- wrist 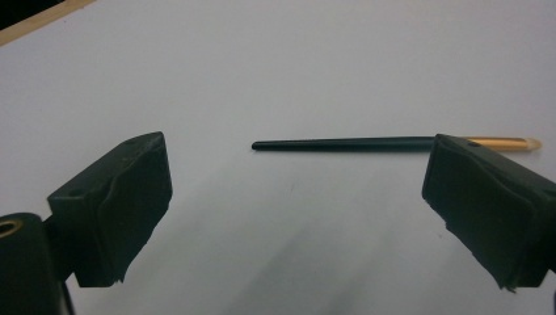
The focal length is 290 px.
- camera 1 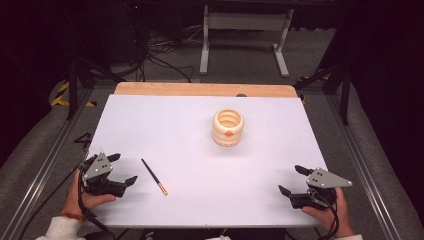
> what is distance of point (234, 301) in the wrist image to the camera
0.125 meters.
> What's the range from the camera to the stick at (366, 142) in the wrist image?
0.162 meters.
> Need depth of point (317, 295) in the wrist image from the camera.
0.122 meters.
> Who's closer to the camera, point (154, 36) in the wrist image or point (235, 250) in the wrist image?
Point (235, 250) in the wrist image.
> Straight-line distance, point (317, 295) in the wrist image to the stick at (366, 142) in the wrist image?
0.086 meters.
